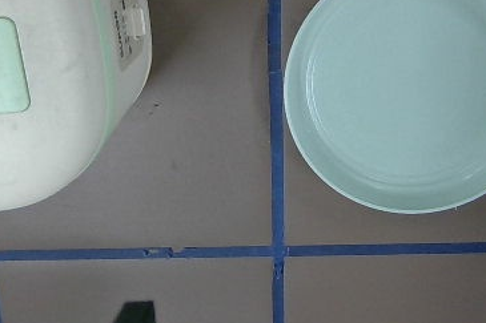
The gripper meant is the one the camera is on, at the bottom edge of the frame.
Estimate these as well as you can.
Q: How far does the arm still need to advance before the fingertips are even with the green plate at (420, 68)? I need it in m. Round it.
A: Around 0.31 metres.
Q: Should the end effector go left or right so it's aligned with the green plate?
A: Right.
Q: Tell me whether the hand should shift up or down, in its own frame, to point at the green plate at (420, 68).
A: Up.
